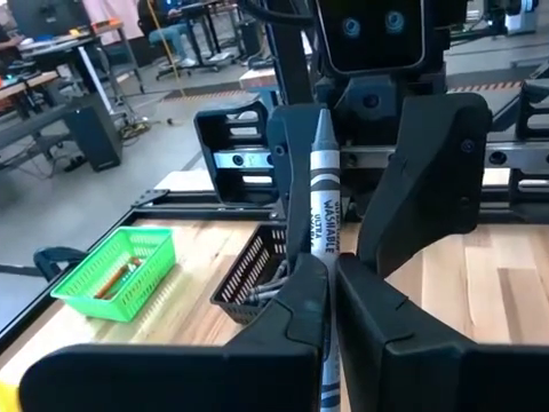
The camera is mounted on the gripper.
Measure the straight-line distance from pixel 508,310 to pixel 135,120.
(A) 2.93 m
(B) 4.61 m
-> B
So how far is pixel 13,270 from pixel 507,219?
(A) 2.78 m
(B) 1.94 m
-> A
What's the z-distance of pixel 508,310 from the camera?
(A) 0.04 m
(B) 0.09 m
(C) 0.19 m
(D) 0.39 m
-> D
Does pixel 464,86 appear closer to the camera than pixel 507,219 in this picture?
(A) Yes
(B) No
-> B
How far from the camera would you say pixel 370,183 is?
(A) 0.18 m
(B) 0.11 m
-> A
